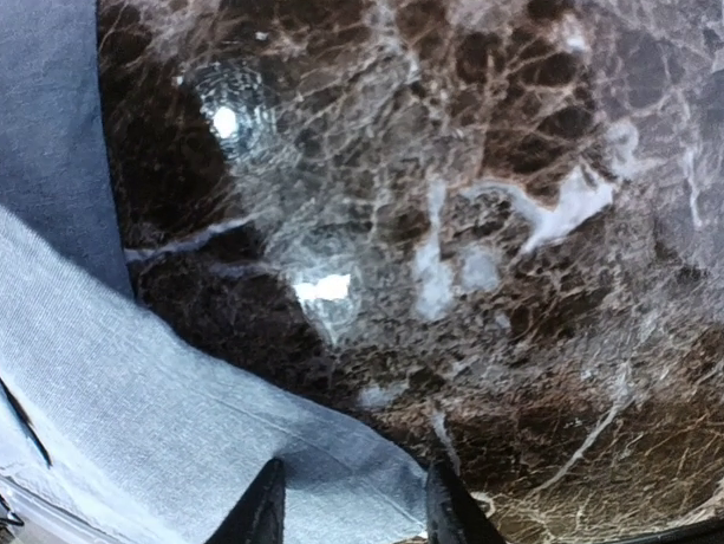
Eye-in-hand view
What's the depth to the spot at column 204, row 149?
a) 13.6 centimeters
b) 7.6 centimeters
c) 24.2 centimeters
b) 7.6 centimeters
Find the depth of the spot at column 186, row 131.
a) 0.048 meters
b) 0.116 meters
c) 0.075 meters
c) 0.075 meters
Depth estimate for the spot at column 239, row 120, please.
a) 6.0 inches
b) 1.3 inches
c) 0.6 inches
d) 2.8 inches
d) 2.8 inches
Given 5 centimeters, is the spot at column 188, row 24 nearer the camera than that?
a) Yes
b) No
b) No
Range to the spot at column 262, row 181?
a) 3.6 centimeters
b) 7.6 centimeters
b) 7.6 centimeters
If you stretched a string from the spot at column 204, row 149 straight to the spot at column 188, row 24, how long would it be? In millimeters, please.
27 millimeters
